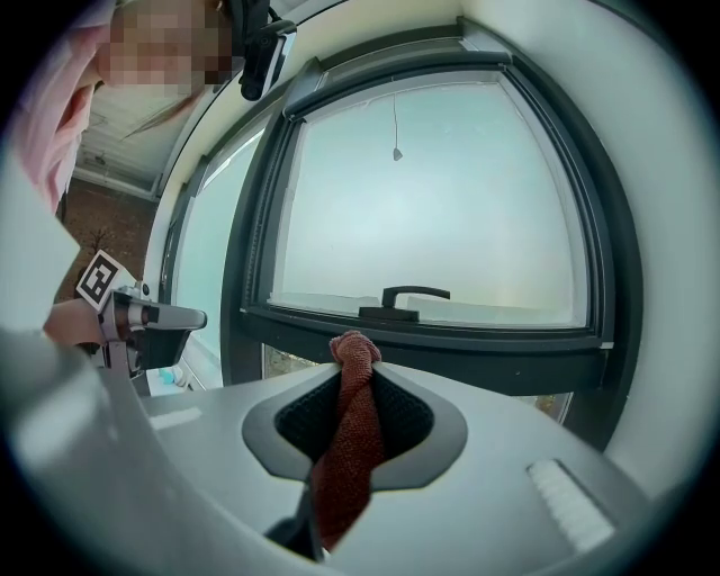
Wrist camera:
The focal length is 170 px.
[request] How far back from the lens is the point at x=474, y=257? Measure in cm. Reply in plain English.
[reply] The camera sees the point at x=474, y=257 at a depth of 29.5 cm.
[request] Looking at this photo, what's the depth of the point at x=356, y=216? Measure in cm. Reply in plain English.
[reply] The distance from the camera to the point at x=356, y=216 is 41.2 cm.
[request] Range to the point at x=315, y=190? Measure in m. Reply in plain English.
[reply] The point at x=315, y=190 has a depth from the camera of 0.483 m.
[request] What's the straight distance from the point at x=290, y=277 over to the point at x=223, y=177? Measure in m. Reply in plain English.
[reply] From the point at x=290, y=277 to the point at x=223, y=177 it is 1.209 m.
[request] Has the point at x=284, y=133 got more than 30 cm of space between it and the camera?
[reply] yes
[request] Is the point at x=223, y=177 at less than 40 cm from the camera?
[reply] no
